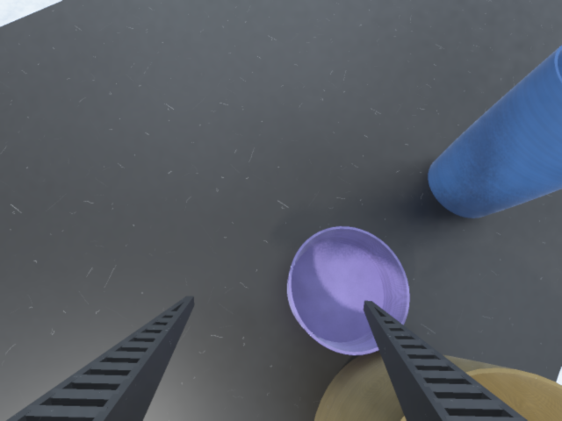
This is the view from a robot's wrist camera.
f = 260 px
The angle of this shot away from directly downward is 22 degrees.
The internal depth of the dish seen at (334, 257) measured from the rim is 36 millimeters.
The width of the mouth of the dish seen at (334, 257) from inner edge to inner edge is 98 millimeters.
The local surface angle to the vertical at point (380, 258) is 5 degrees.
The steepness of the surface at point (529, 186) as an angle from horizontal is 89 degrees.
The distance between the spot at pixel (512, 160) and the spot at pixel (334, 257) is 169 millimeters.
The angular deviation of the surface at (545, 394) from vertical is 1 degree.
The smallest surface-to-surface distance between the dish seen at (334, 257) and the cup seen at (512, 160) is 110 millimeters.
